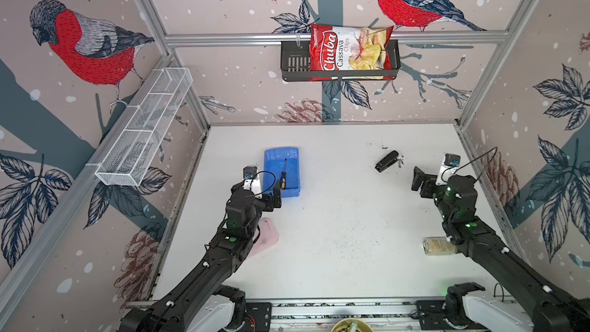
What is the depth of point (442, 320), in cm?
73.8
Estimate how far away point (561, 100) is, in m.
0.75
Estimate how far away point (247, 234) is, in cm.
64.8
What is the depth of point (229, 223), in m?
0.64
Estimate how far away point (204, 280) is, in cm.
50.8
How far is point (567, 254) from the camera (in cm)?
75.1
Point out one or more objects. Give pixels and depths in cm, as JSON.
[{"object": "red cassava chips bag", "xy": [331, 47], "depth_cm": 89.0}, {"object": "black stapler", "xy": [390, 159], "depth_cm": 106.0}]
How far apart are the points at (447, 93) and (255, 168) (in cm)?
89.4
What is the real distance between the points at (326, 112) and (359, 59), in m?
0.39
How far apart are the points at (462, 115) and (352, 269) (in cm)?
85.8
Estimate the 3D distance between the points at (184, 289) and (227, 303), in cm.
18.2
